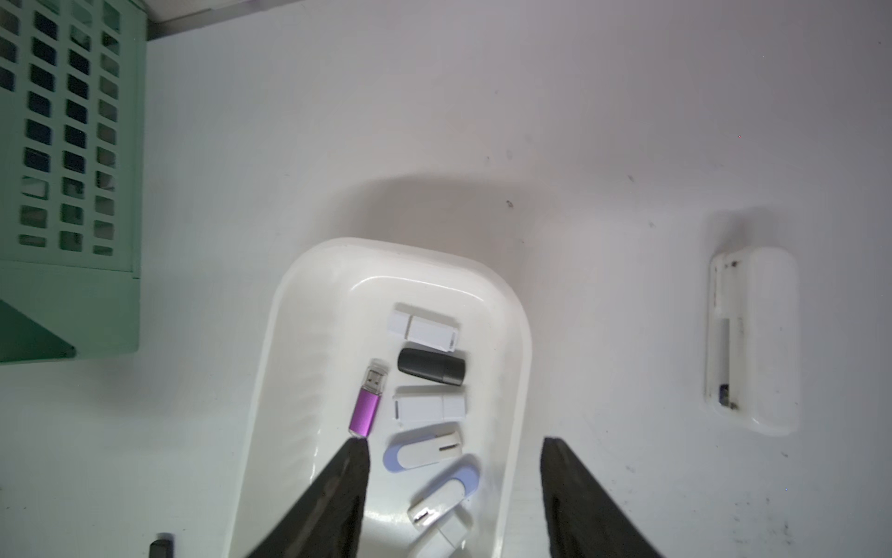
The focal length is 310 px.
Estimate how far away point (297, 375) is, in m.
0.228
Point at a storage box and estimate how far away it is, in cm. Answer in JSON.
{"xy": [289, 338], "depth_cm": 21.4}
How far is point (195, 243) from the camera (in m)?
0.280
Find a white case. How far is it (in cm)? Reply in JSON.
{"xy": [767, 338], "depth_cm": 18.1}
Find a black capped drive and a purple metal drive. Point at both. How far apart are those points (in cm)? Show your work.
Black capped drive: pixel (432, 370), depth ≈ 23.5 cm
Purple metal drive: pixel (367, 408), depth ≈ 24.2 cm
Difference across the image ≈ 5.8 cm
Depth difference = 24.2 - 23.5 = 0.7 cm
Total distance = √(difference across the image² + depth difference²) = √(5.8² + 0.7²) = 5.8 cm
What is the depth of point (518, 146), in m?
0.249
